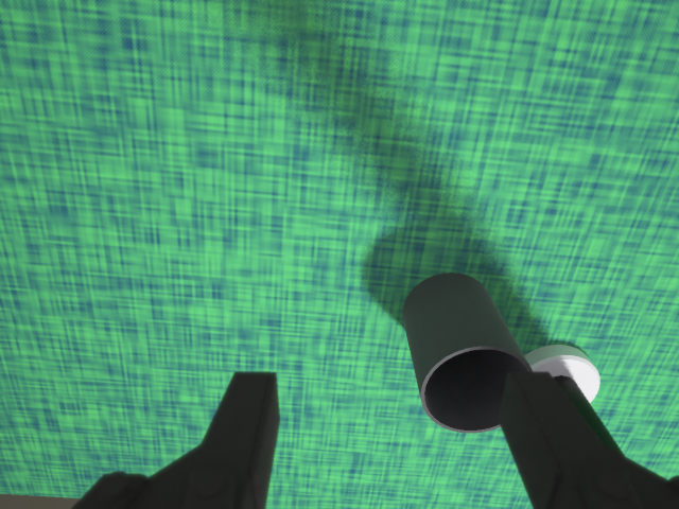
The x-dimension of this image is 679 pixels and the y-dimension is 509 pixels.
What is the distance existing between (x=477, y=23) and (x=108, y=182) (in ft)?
1.083

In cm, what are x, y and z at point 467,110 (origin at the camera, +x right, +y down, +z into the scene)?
(10.4, -11.7, 37.5)

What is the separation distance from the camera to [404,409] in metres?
0.518

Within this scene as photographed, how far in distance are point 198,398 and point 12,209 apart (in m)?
0.261

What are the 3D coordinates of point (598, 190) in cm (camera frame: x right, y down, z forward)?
(22.9, -5.7, 40.5)

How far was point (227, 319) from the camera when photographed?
0.464 m

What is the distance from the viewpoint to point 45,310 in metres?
0.458

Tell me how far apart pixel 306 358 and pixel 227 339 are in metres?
0.084

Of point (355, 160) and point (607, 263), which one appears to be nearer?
point (355, 160)

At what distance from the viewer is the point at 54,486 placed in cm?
57.2

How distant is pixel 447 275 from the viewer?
1.434 ft

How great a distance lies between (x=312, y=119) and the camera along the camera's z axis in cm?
37.8

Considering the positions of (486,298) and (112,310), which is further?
(112,310)

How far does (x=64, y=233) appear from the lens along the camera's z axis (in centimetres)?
42.2

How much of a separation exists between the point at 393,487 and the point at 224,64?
51.5 cm

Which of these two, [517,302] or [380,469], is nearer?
[517,302]

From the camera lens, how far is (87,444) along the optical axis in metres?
0.541
